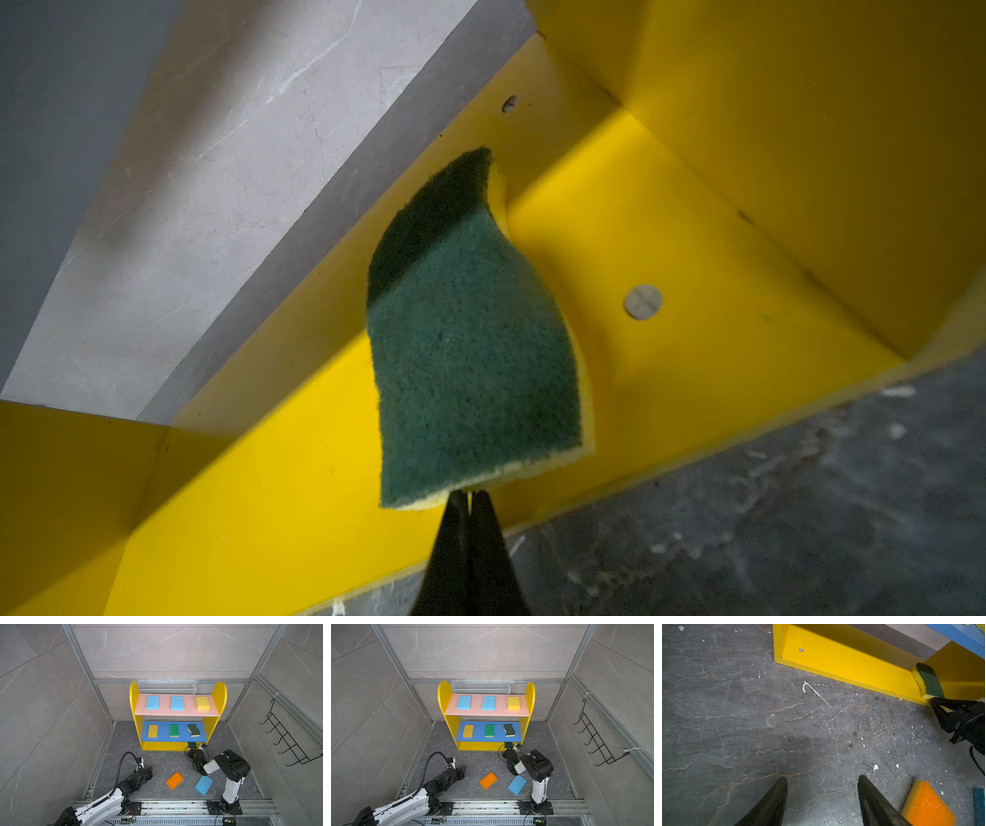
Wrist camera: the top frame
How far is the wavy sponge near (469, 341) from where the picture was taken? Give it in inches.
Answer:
4.0 in
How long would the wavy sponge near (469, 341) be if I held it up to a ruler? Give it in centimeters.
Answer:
11.0 cm
